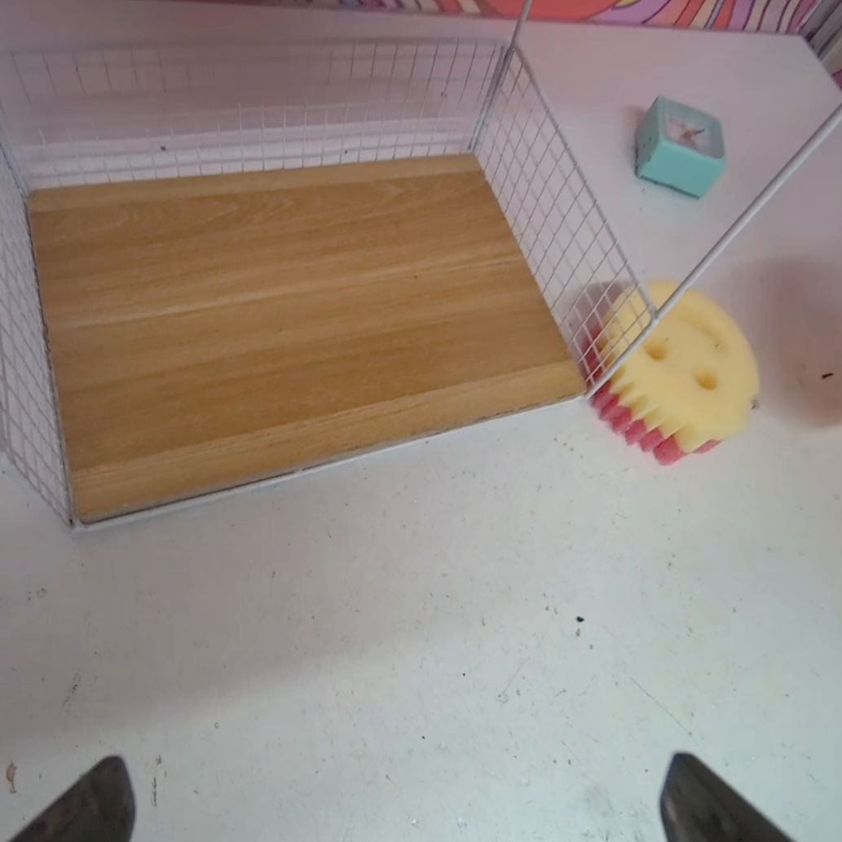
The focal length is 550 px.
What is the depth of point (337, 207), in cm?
35.1
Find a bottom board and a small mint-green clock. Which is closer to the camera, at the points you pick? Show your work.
Bottom board: at (290, 319), depth ≈ 31.4 cm
Small mint-green clock: at (681, 159), depth ≈ 42.7 cm
Depths: 31.4 < 42.7
Closer: bottom board
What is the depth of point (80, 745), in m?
0.232
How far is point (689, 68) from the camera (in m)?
0.526
